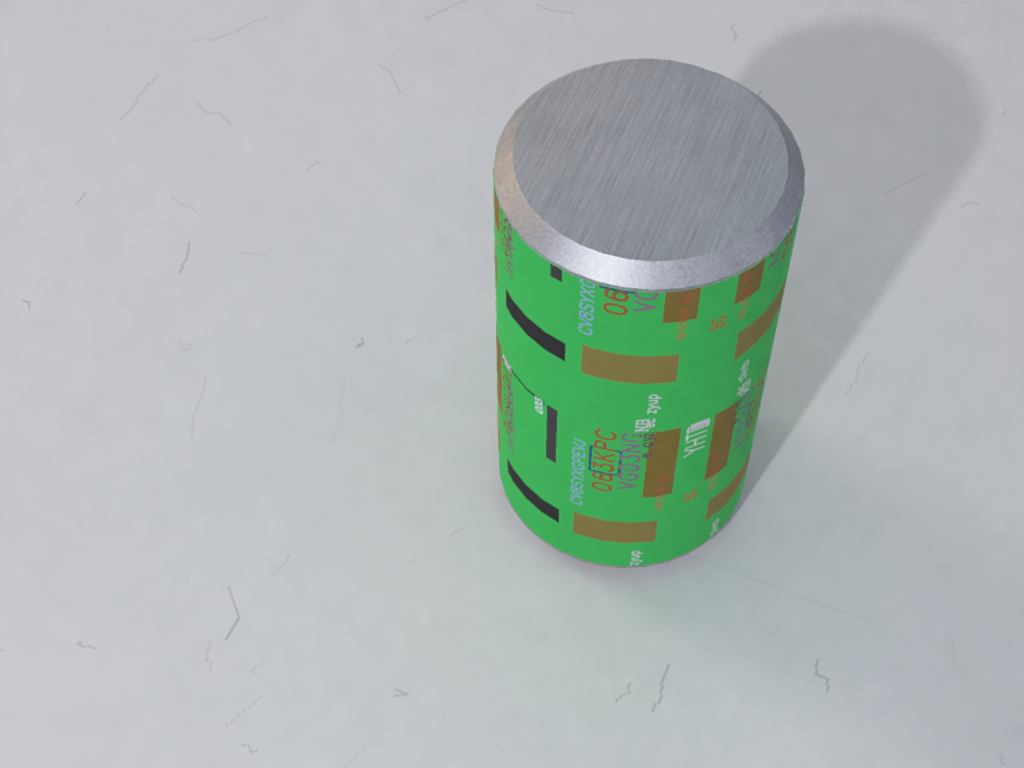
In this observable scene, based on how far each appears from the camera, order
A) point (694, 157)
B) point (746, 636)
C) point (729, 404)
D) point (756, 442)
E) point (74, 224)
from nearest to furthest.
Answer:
1. point (694, 157)
2. point (729, 404)
3. point (746, 636)
4. point (756, 442)
5. point (74, 224)

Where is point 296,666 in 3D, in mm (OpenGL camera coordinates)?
(-54, -71, -416)

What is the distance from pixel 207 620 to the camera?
0.42 metres

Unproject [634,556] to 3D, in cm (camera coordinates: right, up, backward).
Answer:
(3.1, -4.4, -42.3)

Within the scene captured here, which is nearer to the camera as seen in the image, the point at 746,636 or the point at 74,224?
the point at 746,636

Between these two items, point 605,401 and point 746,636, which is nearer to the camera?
point 605,401

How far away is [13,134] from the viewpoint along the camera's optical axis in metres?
0.52

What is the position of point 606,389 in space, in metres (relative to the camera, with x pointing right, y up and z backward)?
(0.021, -0.001, -0.365)

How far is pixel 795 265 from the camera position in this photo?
491 millimetres

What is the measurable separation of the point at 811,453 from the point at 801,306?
5.1cm

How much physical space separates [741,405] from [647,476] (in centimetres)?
2.8

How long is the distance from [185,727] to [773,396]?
0.18 m

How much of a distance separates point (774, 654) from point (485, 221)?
161mm

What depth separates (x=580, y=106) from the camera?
359mm

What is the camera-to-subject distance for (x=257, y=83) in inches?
21.07

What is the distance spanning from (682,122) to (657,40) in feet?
0.65

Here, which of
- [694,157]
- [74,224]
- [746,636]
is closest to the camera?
[694,157]

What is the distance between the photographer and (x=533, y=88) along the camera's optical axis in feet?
1.75

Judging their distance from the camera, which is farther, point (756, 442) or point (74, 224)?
point (74, 224)

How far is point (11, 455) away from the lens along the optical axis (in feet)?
1.49

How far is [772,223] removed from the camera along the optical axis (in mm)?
341

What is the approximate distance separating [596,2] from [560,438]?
0.22 metres

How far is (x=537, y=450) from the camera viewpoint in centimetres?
40.0
